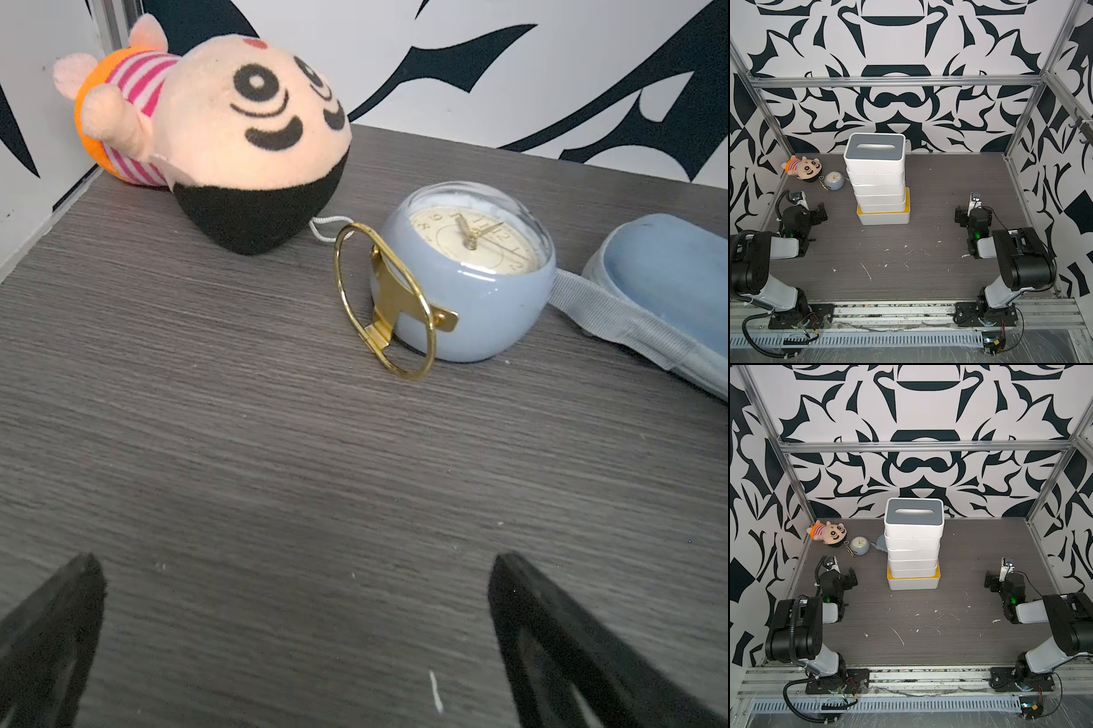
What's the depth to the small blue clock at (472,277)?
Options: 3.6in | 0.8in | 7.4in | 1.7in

7.4in

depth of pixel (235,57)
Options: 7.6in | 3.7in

7.6in

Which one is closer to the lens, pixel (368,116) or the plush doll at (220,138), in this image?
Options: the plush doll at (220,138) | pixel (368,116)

the plush doll at (220,138)

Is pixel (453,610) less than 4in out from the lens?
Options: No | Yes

No

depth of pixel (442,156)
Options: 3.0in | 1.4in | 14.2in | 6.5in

14.2in

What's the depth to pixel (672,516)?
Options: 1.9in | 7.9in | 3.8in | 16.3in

7.9in

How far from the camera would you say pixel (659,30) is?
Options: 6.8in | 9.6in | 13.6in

13.6in

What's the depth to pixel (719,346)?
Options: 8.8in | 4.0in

8.8in

